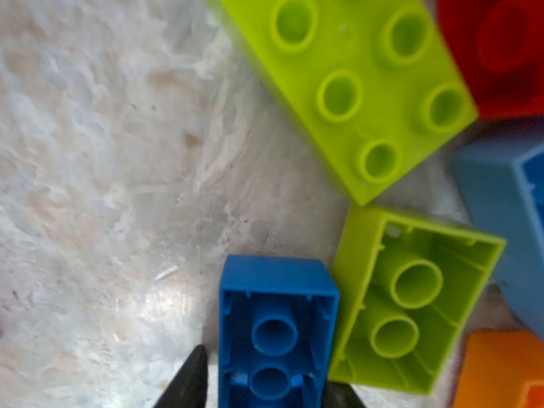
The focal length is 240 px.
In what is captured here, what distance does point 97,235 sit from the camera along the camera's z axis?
80 millimetres

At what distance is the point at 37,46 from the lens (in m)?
0.067

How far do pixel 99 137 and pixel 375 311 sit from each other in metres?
0.095

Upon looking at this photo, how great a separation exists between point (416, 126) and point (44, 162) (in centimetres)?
10.7

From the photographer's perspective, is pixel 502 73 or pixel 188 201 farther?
pixel 188 201

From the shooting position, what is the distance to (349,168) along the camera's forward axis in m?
0.059

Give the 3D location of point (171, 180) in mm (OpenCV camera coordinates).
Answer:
(-33, -7, 77)

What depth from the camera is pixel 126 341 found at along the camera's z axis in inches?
3.53

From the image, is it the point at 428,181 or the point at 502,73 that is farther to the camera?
the point at 428,181

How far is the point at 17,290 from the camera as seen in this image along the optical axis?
83mm

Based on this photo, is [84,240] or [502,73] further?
[84,240]

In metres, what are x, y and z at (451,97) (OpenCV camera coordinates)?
(0.038, -0.021, 0.056)

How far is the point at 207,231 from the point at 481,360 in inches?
4.19

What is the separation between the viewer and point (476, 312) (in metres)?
0.095

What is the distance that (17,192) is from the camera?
0.075 metres

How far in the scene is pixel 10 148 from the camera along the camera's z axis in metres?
0.072

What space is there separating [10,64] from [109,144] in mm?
33
